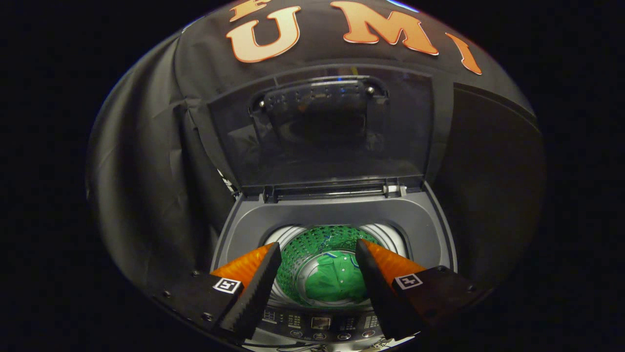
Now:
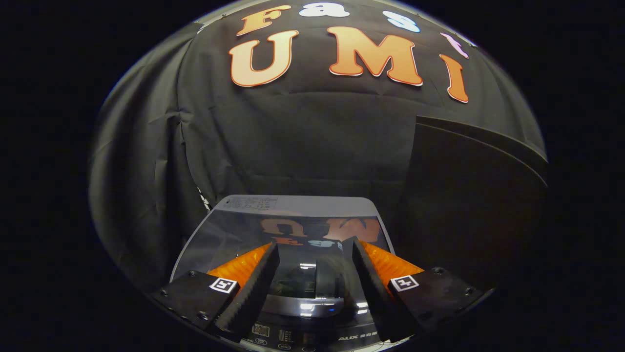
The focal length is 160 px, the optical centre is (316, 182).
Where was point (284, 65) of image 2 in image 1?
[293, 37]
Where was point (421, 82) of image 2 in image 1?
[437, 52]
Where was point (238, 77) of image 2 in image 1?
[243, 55]
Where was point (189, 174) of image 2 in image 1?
[207, 159]
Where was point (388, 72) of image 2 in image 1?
[404, 41]
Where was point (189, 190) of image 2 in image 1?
[209, 176]
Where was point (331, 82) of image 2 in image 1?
[347, 49]
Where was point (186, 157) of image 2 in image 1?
[200, 142]
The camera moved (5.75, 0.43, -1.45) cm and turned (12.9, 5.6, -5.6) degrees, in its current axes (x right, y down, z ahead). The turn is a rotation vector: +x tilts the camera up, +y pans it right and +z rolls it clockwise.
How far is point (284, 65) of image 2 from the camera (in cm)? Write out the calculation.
In image 1: (293, 37)
Lens distortion: too large to triangulate
Estimated depth ≈ 43.7 cm
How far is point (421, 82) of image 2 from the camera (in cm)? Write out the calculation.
In image 1: (437, 52)
Lens distortion: too large to triangulate
Estimated depth ≈ 39.4 cm
